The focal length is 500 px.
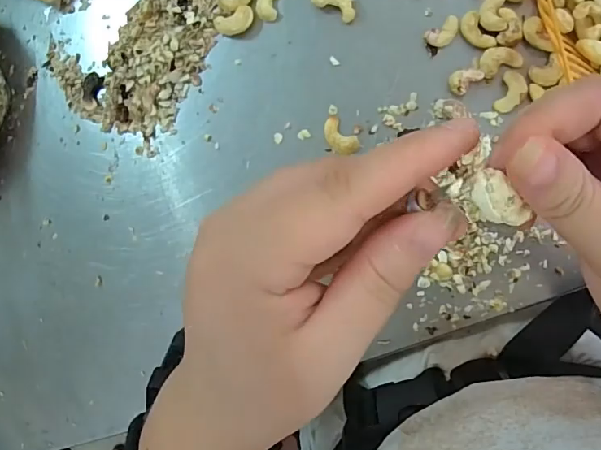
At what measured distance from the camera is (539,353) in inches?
10.57

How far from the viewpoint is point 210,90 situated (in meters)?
0.318

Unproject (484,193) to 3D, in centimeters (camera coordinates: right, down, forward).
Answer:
(5.0, -0.9, 13.0)

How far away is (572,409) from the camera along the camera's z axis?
0.188 m

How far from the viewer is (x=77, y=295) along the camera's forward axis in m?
0.353

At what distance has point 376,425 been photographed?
10.59 inches

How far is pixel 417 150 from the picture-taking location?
128mm

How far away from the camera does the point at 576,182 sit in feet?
0.388

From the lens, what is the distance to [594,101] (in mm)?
118

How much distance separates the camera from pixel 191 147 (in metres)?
0.323

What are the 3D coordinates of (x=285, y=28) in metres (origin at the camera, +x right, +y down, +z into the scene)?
(-0.015, -0.125, 0.306)

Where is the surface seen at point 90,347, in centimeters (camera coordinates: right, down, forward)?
(-16.5, 8.6, 35.2)
